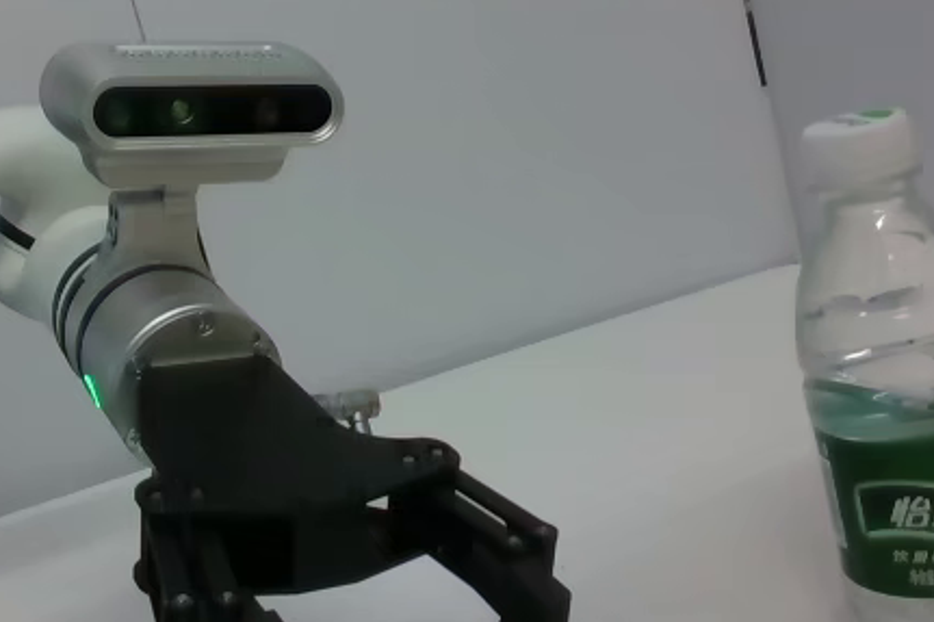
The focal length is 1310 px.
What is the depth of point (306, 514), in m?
0.35
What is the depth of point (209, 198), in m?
0.85
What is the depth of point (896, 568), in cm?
41.2
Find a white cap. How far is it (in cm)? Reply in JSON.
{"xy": [854, 150], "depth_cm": 39.8}
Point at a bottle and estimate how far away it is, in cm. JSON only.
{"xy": [893, 302], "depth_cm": 40.0}
